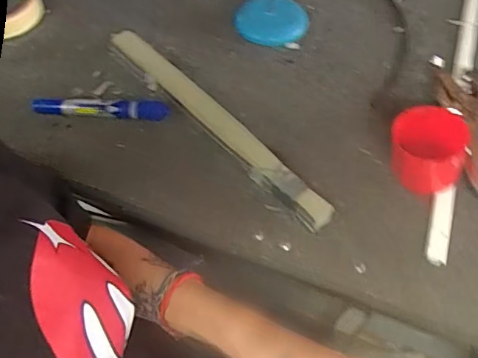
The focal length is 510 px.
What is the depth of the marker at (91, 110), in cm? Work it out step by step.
Edges: (31, 108), (169, 111)
Real size parallel to the image plane ≈ 14.0 cm
Size in pixels = √((169 − 31)² + (111 − 108)²) = 138 px
Depth = focal length × real size ÷ size in pixels = 510 × 14.0 ÷ 138 = 51.7 cm
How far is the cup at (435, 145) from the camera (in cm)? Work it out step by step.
Edges: (430, 105), (430, 195)
Real size parallel to the image plane ≈ 8.4 cm
Size in pixels = 195 − 105 = 90 px
Depth = focal length × real size ÷ size in pixels = 510 × 8.4 ÷ 90 = 47.6 cm
